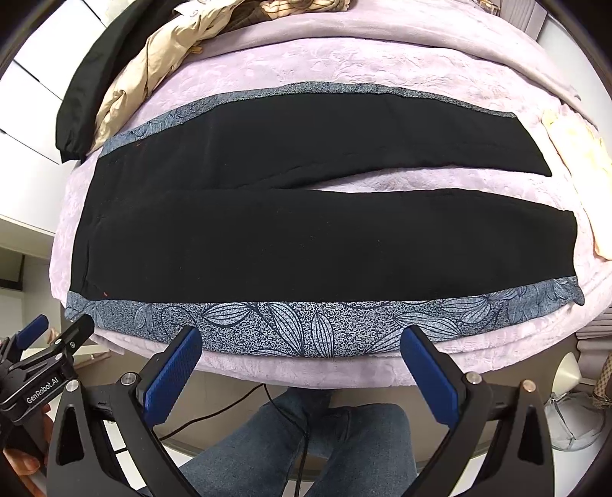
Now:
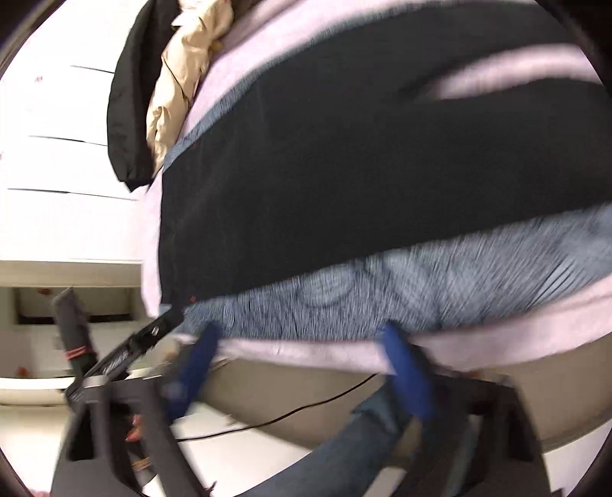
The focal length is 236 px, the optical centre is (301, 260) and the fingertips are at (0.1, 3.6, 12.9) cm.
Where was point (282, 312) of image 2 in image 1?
[189, 323]
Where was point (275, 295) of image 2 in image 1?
[185, 309]
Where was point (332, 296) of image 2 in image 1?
[230, 319]
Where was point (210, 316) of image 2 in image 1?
[122, 315]
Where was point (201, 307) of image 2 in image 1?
[112, 304]
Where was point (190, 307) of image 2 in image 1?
[101, 302]
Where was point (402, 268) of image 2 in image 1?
[282, 310]
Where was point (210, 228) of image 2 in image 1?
[138, 235]
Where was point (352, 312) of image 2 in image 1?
[242, 333]
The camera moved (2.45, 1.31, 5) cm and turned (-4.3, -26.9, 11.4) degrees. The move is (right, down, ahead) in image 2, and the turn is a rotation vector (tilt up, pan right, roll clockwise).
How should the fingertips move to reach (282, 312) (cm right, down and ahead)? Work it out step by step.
Same point in image 1: (189, 323)
Lens distortion: too large to triangulate
Estimated depth ≈ 18.0 cm
Right of the camera = (x - centre x) * depth / focal length = (282 - 301) * 18.0 / 236 = -1.4 cm
Down from the camera = (y - centre y) * depth / focal length = (312 - 260) * 18.0 / 236 = 4.0 cm
Offset = (right, down, depth) - fingertips = (-1.4, 4.0, 18.0) - (0.1, 3.6, 12.9) = (-1.5, 0.4, 5.1) cm
Is that point where the fingertips would close? no
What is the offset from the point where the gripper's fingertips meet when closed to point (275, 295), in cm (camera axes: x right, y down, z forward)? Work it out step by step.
Same point in image 1: (185, 309)
Lens distortion: too large to triangulate
Estimated depth ≈ 18.5 cm
Right of the camera = (x - centre x) * depth / focal length = (275 - 301) * 18.5 / 236 = -2.0 cm
Down from the camera = (y - centre y) * depth / focal length = (295 - 260) * 18.5 / 236 = 2.7 cm
Offset = (right, down, depth) - fingertips = (-2.0, 2.7, 18.5) - (0.1, 3.6, 12.9) = (-2.1, -0.9, 5.6) cm
Is that point where the fingertips would close? no
